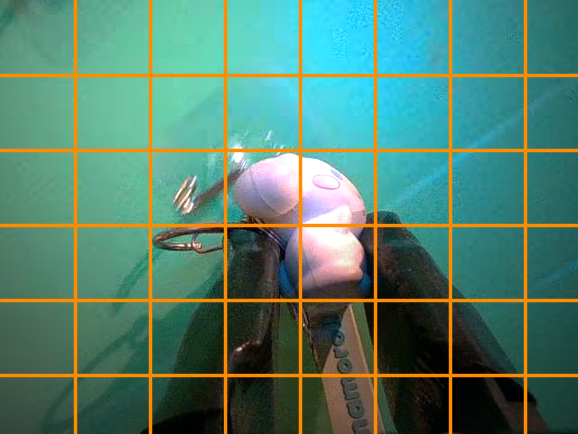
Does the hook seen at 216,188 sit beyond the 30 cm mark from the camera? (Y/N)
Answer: N.
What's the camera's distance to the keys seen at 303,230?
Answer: About 9 cm.
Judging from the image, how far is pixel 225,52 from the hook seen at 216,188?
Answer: About 5 cm.
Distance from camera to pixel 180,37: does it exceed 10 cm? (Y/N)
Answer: Y.
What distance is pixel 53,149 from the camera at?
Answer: About 14 cm.
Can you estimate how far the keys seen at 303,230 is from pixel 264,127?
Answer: About 5 cm.
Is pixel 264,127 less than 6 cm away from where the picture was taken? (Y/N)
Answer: N.
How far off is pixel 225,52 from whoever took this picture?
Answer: About 13 cm.
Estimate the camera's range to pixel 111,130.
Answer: About 13 cm.
